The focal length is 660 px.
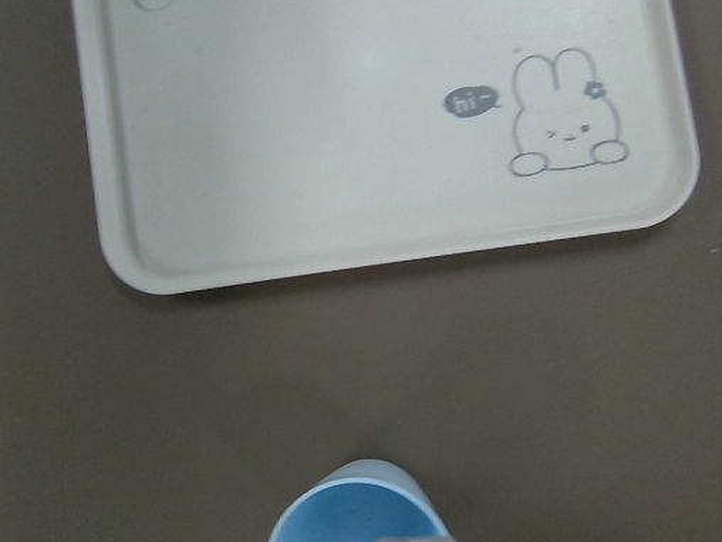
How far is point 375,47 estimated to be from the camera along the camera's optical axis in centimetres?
35.0

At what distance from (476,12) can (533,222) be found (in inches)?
4.53

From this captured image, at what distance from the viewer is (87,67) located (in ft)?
1.16

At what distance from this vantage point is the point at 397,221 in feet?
1.12

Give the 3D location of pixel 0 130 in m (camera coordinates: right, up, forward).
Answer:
(-0.200, 0.078, 0.363)

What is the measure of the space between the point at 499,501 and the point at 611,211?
6.18 inches

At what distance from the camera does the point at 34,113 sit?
362 millimetres

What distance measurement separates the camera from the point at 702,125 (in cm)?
33.6

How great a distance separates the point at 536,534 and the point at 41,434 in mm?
263

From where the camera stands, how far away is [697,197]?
334 millimetres

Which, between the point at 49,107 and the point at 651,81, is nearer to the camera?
the point at 651,81

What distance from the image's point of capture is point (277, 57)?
353 millimetres

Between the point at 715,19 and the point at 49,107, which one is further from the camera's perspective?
the point at 49,107

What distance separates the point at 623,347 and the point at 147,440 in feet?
0.82

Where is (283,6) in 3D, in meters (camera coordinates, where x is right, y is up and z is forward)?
(-0.042, 0.143, 0.355)

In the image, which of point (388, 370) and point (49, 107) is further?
point (49, 107)

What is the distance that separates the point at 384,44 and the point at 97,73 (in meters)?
0.16

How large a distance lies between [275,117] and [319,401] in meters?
0.15

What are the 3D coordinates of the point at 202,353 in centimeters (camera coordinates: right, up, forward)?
(-8.4, -4.4, 34.6)

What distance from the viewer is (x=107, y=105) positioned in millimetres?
355

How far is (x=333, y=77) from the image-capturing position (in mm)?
350
